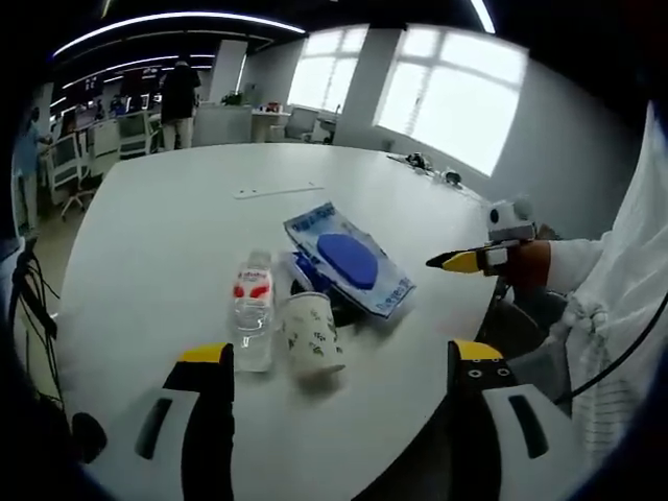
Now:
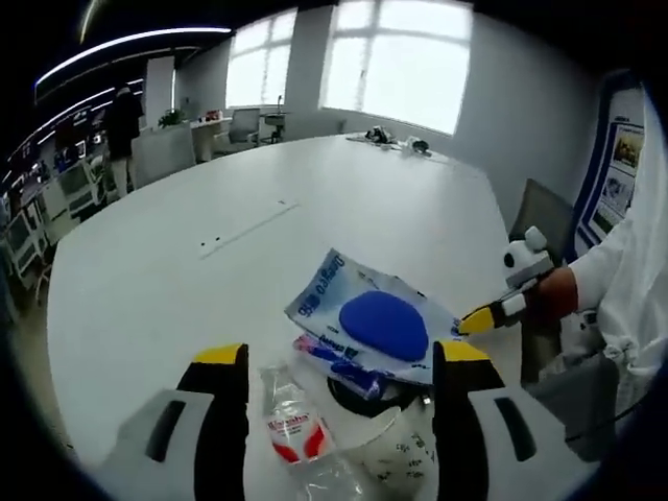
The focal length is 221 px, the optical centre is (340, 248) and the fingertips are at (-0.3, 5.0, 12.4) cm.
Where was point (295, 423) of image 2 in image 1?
[255, 276]
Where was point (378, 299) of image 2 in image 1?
[349, 241]
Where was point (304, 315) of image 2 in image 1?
[295, 230]
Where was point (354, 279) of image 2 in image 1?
[338, 225]
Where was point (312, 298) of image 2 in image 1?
[305, 223]
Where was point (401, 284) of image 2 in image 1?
[371, 240]
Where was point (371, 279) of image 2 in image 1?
[350, 230]
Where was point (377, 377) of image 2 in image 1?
[327, 285]
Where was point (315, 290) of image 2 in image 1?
[308, 219]
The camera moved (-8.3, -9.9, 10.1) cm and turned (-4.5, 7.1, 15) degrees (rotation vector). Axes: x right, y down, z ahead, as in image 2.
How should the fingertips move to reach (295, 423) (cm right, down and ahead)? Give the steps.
Match in image 1: (255, 276)
Lens distortion: too large to triangulate
Depth by eye ~ 13.6 cm
Right of the camera ~ -3.7 cm
Down from the camera ~ 14.3 cm
Offset = (right, down, depth) - fingertips = (-3.7, 14.3, 13.6) - (-0.3, 5.0, 12.4) = (-3.4, 9.3, 1.2) cm
Between the fingers? no
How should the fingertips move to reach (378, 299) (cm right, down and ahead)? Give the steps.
Match in image 1: (349, 241)
Lens distortion: small
With the camera's turn undone = (349, 241) rotated by (4.5, -7.1, -15) degrees = (317, 225)
Shift in y = 225 - 299 = -74 px
Pixels from centre = 225 - 248 = -23 px
Depth = (focal length * move down - pixels from centre * move ahead) / shift = (221 * (-9.9) - (-23) * 10.1) / (-74) = (-2187.9 - (-232.3)) / (-74) = -1955.6 / (-74) = 26.4 cm
Right of the camera ~ 4.7 cm
Down from the camera ~ 6.2 cm
Offset = (right, down, depth) - fingertips = (4.7, 6.2, 26.4) - (-0.3, 5.0, 12.4) = (5.0, 1.2, 14.0) cm
Between the fingers? no
